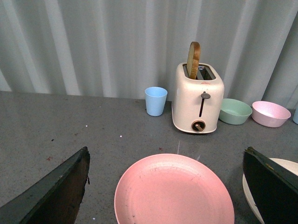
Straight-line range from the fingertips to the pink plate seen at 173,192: 13.2 inches.
